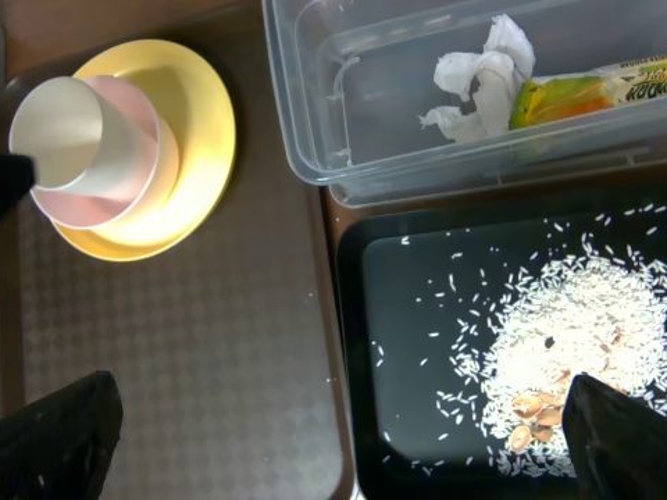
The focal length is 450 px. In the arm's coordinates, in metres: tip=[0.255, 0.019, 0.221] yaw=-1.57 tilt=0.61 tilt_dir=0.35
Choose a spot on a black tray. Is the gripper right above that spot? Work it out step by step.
Black tray: at (410, 320)
Where the gripper would land: (413, 343)
Offset right in the image ≈ -0.002 m
Offset up in the image ≈ 0.016 m
Image right, in the arm's axes = (cos(yaw), sin(yaw)) = (cos(-1.57), sin(-1.57)) = (0.001, -1.000)
Image up, in the arm's axes = (-sin(yaw), cos(yaw)) = (1.000, 0.001)
Move = offset right × image right + offset up × image up = -0.002 × (0.001, -1.000) + 0.016 × (1.000, 0.001) = (0.016, 0.002) m
Target = tip + move = (0.255, 0.019) + (0.016, 0.002) = (0.271, 0.021) m
Length of the move = √(0.016² + 0.002²) = 0.016 m
Lined up (within 0.02 m)? 0.016 < 0.02, so yes
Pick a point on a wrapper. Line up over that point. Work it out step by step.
Wrapper: at (605, 85)
Where the gripper would land: (413, 343)
Offset right in the image ≈ 0.121 m
Offset up in the image ≈ 0.159 m
Image right, in the arm's axes = (cos(yaw), sin(yaw)) = (cos(-1.57), sin(-1.57)) = (0.001, -1.000)
Image up, in the arm's axes = (-sin(yaw), cos(yaw)) = (1.000, 0.001)
Move = offset right × image right + offset up × image up = 0.121 × (0.001, -1.000) + 0.159 × (1.000, 0.001) = (0.159, -0.121) m
Target = tip + move = (0.255, 0.019) + (0.159, -0.121) = (0.414, -0.102) m
Length of the move = √(0.159² + (-0.121)²) = 0.200 m
Already lined up (within 0.02 m)? 0.200 ≥ 0.02, so no
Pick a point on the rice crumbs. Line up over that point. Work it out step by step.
Rice crumbs: at (578, 327)
Where the gripper would land: (413, 343)
Offset right in the image ≈ 0.106 m
Offset up in the image ≈ 0.013 m
Image right, in the arm's axes = (cos(yaw), sin(yaw)) = (cos(-1.57), sin(-1.57)) = (0.001, -1.000)
Image up, in the arm's axes = (-sin(yaw), cos(yaw)) = (1.000, 0.001)
Move = offset right × image right + offset up × image up = 0.106 × (0.001, -1.000) + 0.013 × (1.000, 0.001) = (0.013, -0.106) m
Target = tip + move = (0.255, 0.019) + (0.013, -0.106) = (0.268, -0.087) m
Length of the move = √(0.013² + (-0.106)²) = 0.107 m
Already lined up (within 0.02 m)? 0.107 ≥ 0.02, so no
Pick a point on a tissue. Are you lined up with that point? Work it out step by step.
Tissue: at (482, 77)
Where the gripper would land: (413, 343)
Offset right in the image ≈ 0.049 m
Offset up in the image ≈ 0.171 m
Image right, in the arm's axes = (cos(yaw), sin(yaw)) = (cos(-1.57), sin(-1.57)) = (0.001, -1.000)
Image up, in the arm's axes = (-sin(yaw), cos(yaw)) = (1.000, 0.001)
Move = offset right × image right + offset up × image up = 0.049 × (0.001, -1.000) + 0.171 × (1.000, 0.001) = (0.171, -0.049) m
Target = tip + move = (0.255, 0.019) + (0.171, -0.049) = (0.426, -0.030) m
Length of the move = √(0.171² + (-0.049)²) = 0.178 m
Lined up (within 0.02 m)? 0.178 ≥ 0.02, so no
